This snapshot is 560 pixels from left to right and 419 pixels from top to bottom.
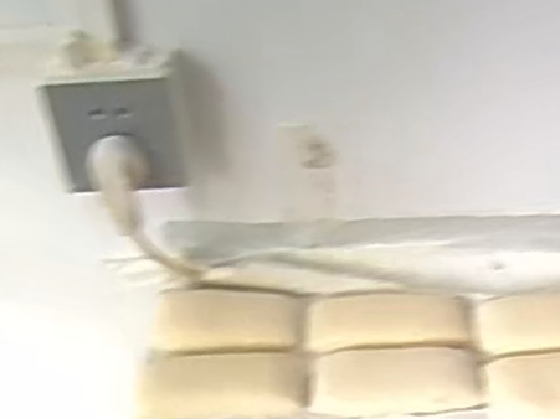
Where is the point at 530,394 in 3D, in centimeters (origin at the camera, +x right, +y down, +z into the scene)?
(17.0, 12.6, 58.9)

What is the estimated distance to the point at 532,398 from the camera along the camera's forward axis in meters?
0.59

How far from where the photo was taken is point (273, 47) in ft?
2.05

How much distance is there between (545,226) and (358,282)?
156mm

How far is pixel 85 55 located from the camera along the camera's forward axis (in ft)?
1.88

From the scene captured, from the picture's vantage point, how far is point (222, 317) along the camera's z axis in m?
0.66

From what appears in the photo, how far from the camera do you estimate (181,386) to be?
0.62 metres

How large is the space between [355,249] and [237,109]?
153mm

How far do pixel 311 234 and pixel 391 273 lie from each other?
0.07 meters

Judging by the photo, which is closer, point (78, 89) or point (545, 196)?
point (78, 89)

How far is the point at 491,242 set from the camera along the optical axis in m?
0.69

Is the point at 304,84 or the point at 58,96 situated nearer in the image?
the point at 58,96

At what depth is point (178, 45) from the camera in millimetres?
598

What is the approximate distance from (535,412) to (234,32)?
331 mm

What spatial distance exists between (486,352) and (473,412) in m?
0.05

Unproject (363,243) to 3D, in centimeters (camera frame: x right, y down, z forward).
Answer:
(6.5, 2.7, 68.7)

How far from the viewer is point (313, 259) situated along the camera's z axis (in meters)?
0.70

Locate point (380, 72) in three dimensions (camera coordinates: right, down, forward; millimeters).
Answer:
(74, -102, 647)

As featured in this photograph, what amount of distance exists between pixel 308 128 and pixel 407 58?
0.09m

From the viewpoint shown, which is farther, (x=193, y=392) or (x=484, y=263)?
(x=484, y=263)

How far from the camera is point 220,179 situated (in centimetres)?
66.1
